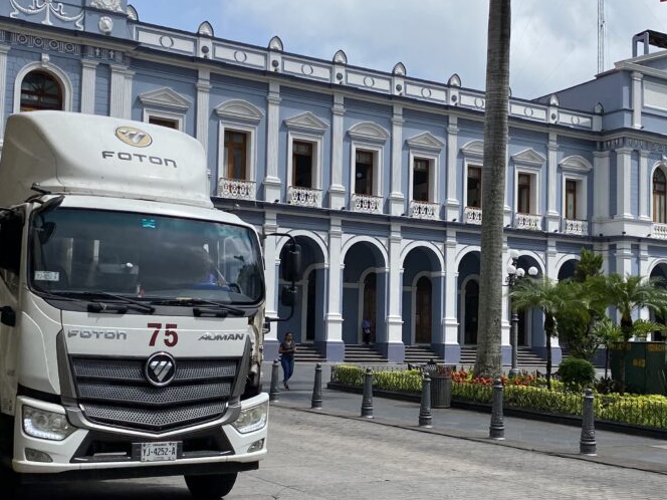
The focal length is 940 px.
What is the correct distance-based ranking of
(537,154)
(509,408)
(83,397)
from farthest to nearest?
1. (537,154)
2. (509,408)
3. (83,397)

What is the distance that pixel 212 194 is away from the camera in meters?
32.4

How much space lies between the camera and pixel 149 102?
32.1 m

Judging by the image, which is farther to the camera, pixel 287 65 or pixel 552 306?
pixel 287 65

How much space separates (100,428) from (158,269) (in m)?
1.31

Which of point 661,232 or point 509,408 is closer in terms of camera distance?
point 509,408

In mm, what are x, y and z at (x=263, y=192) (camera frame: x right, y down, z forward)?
(-2559, -2117, 34513)

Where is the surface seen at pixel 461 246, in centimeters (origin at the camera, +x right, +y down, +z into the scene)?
(530, -14, 3885)

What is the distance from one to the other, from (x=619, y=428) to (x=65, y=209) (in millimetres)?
11771

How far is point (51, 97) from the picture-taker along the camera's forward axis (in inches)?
1196

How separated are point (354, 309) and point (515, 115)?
429 inches

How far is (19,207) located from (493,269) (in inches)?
547

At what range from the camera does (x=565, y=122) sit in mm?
41896

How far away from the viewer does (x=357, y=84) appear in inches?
1440

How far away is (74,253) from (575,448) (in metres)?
8.92

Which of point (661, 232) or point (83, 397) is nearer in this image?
point (83, 397)

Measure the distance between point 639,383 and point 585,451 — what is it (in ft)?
22.9

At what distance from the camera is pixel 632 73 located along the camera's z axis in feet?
136

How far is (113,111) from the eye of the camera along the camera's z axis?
30.9 m

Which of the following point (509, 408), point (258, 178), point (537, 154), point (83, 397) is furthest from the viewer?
point (537, 154)

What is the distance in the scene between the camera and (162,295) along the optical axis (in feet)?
24.1

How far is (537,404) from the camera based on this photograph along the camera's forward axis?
57.9 feet

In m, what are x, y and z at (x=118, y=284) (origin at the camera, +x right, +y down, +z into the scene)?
(-1.66, 0.27, 7.24)
